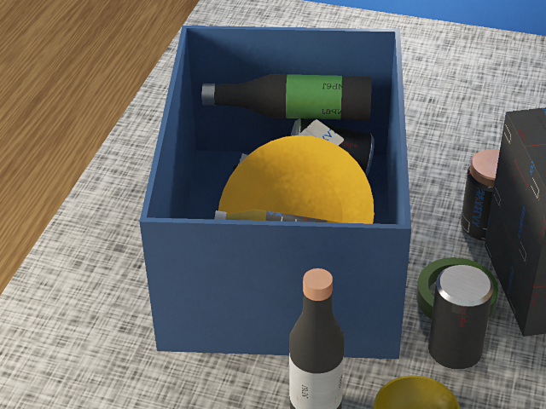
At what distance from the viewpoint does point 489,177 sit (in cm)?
140.3

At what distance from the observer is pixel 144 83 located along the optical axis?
1.77 m

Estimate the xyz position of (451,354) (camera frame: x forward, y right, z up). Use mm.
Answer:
(1291, 214, -180)

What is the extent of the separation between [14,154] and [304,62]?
1.55 metres

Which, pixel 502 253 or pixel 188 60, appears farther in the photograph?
pixel 188 60

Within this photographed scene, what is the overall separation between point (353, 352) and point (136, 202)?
415 mm

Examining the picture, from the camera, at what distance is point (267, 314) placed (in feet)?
4.22

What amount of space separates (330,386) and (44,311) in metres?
0.42

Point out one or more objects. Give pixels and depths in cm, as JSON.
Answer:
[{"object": "bottle", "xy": [316, 348], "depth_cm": 114.5}]

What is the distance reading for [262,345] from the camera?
132.4 centimetres

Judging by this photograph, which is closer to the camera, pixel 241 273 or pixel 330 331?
pixel 330 331

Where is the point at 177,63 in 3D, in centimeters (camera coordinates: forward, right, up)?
(142.3, -12.7, 18.6)

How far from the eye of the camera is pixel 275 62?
151.7 cm

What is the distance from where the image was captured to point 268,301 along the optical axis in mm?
1270

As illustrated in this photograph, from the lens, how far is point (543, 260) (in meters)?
1.26

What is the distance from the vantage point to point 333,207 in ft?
4.41

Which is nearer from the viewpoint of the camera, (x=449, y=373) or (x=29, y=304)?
(x=449, y=373)

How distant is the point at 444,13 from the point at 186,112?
0.60m
